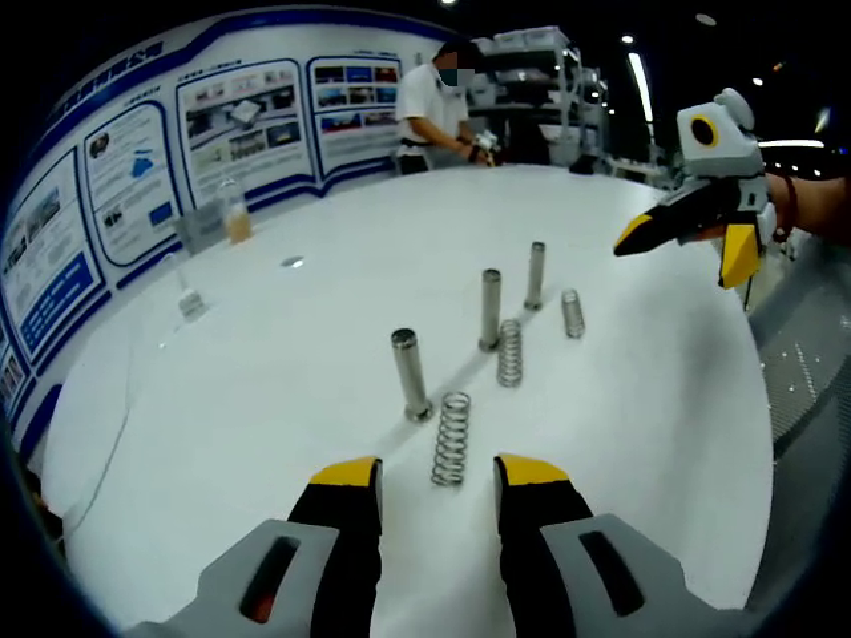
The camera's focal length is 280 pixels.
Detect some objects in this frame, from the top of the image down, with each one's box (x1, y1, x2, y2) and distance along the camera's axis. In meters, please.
clear plastic bottle: [218, 178, 253, 243]; 0.574 m
metal pin: [524, 242, 545, 311]; 0.199 m
metal pin: [479, 268, 501, 352]; 0.193 m
metal pin: [561, 288, 585, 339]; 0.209 m
metal coil spring: [497, 319, 523, 388]; 0.181 m
metal pin: [391, 328, 433, 423]; 0.150 m
metal coil spring: [431, 392, 471, 486]; 0.136 m

